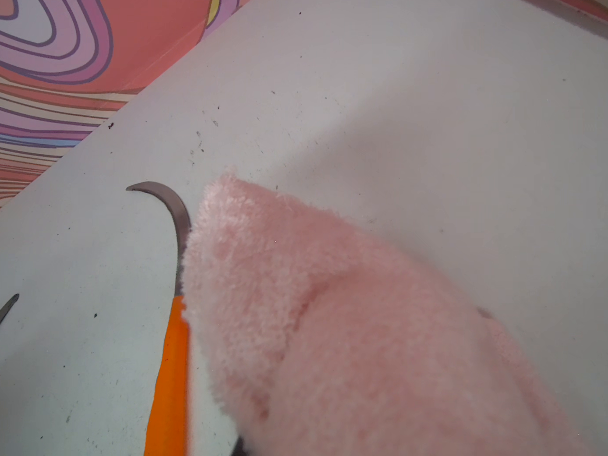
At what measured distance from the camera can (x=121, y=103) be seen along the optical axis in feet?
1.479

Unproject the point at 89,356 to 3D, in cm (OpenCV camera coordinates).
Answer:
(-20.4, 11.3, 28.2)

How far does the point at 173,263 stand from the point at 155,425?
122mm

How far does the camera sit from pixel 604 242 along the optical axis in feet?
0.548

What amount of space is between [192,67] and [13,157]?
31.5 cm

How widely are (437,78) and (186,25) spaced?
0.367m

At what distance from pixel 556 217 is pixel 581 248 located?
2.0 cm

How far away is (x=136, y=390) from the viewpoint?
24.9 centimetres

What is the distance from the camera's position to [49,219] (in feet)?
1.294

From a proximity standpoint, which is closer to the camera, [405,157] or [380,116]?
[405,157]

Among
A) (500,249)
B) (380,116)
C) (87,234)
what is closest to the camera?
(500,249)

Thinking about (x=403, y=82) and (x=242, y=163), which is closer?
(x=403, y=82)

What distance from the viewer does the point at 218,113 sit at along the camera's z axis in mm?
340

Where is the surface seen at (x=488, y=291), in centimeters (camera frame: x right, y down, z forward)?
(11.1, 3.5, 18.0)

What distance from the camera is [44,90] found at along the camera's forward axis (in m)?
0.398

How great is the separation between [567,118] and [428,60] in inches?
4.46

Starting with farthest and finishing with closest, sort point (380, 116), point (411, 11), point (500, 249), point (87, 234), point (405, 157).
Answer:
point (87, 234)
point (411, 11)
point (380, 116)
point (405, 157)
point (500, 249)

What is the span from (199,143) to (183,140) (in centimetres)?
2.8

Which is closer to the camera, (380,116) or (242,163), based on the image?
(380,116)

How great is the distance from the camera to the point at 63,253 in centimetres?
35.7

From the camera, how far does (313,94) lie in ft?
0.960

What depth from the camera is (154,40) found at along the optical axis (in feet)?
1.354

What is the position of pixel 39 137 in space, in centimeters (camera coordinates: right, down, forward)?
(-40.3, -12.9, 43.8)
